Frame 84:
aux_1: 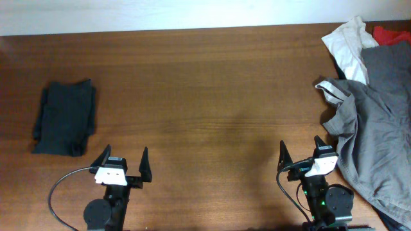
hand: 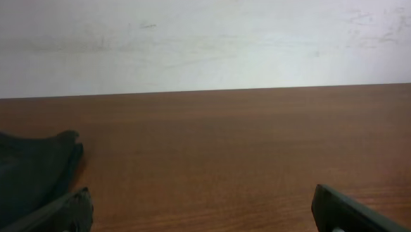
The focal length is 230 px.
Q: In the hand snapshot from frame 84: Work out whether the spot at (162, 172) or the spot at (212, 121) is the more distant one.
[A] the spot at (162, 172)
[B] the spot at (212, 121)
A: B
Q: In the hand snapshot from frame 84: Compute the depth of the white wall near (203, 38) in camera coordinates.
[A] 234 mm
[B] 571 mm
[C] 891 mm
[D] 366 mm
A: B
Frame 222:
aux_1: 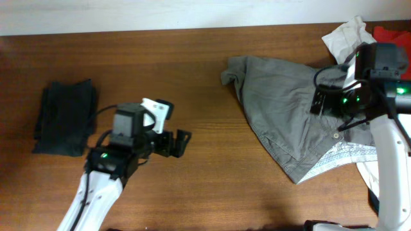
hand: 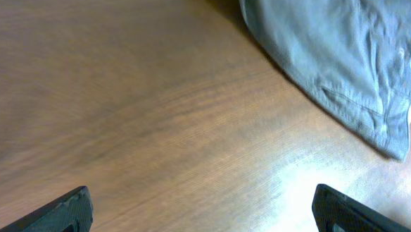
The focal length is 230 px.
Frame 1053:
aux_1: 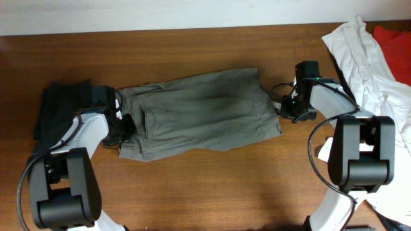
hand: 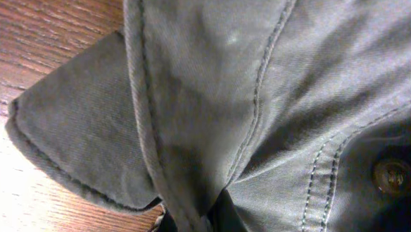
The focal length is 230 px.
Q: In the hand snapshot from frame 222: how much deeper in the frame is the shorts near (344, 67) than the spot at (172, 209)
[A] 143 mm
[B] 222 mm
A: A
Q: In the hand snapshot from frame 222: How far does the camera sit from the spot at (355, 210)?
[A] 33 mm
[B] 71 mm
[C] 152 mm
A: B
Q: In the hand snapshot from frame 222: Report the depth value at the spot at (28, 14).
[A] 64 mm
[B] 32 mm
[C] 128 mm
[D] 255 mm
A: D
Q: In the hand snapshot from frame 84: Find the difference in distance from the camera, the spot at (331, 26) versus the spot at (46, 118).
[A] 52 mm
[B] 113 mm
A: B
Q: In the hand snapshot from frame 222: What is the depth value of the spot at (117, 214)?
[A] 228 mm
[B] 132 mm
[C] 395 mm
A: A
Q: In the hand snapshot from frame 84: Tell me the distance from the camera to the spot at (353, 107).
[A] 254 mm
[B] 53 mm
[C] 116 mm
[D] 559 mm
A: D
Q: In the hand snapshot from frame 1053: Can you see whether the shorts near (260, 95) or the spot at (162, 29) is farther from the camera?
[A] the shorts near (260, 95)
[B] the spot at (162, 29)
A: A
